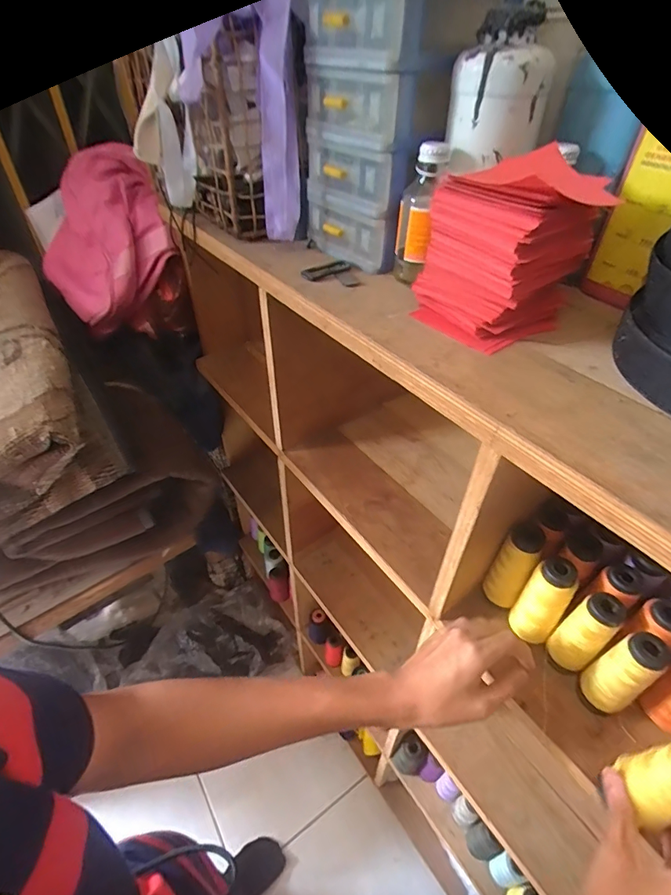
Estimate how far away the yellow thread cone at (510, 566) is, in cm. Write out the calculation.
Opposite edges: (537, 525), (490, 602)
Actual span ≈ 10.0 cm
Span in pixels = sqrt((537 - 490)^2 + (602 - 525)^2) = 90 px
Focal length ≈ 440 px
Depth = focal length * actual span / span in pixels = 440 * 10.0 / 90 = 48.9 cm
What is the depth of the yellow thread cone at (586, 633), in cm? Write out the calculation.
Opposite edges: (616, 598), (555, 665)
Actual span ≈ 8.9 cm
Span in pixels = sqrt((616 - 555)^2 + (665 - 598)^2) = 91 px
Depth = focal length * actual span / span in pixels = 440 * 8.9 / 91 = 43.0 cm
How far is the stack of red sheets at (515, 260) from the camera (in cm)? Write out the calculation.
Opposite edges: (555, 142), (451, 338)
Actual span ≈ 19.4 cm
Span in pixels = sqrt((555 - 451)^2 + (338 - 142)^2) = 222 px
Depth = focal length * actual span / span in pixels = 440 * 19.4 / 222 = 38.5 cm
